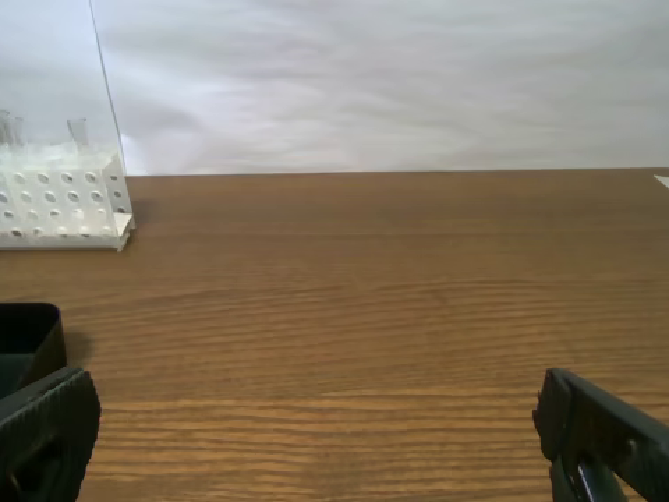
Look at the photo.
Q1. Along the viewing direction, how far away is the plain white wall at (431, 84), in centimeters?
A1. 58.6 centimeters

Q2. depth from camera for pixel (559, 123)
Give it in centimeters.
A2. 62.9 centimeters

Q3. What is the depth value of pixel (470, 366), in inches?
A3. 13.5 inches

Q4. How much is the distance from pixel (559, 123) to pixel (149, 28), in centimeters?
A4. 53.7 centimeters

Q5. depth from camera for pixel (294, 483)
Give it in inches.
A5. 10.2 inches

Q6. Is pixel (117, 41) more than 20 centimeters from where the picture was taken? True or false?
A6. true

